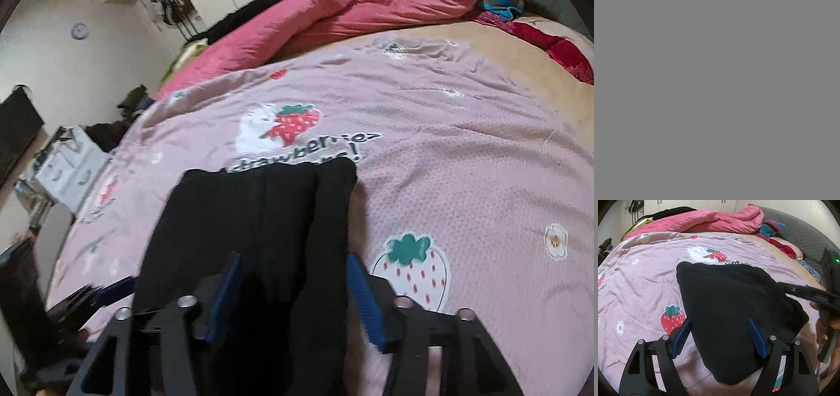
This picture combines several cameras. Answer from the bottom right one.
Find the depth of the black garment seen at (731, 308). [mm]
142 millimeters
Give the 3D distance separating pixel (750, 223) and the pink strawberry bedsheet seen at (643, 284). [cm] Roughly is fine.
126 centimeters
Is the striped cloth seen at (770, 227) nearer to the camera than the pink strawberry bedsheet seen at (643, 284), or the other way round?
the pink strawberry bedsheet
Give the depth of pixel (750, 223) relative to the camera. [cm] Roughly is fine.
86 centimeters
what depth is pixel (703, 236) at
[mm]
473 millimeters
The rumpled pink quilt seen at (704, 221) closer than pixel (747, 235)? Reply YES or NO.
YES
